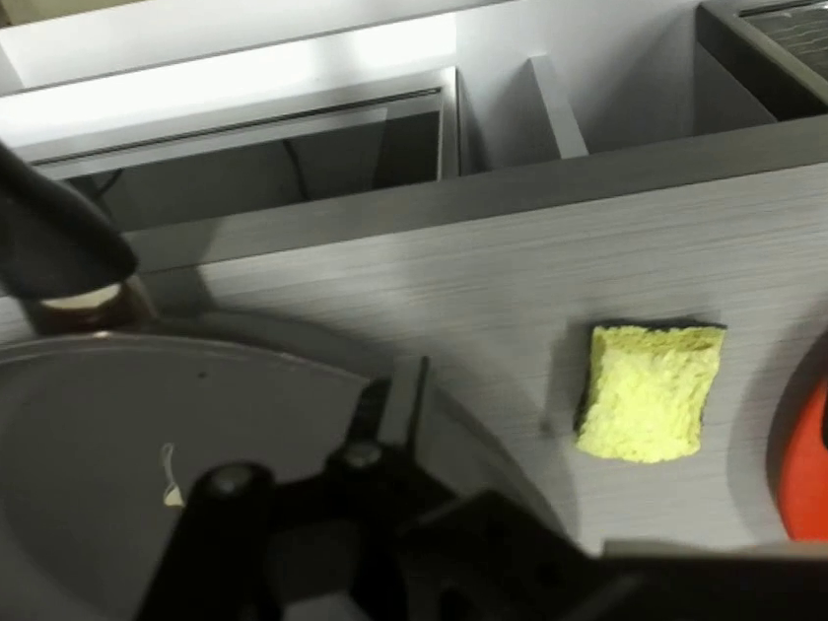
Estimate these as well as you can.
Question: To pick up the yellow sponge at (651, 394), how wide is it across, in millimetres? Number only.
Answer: 51

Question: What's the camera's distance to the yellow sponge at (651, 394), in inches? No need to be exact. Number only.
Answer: 12

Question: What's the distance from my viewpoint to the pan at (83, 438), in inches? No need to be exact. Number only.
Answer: 13

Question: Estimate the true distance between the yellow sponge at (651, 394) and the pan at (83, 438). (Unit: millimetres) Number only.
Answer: 248

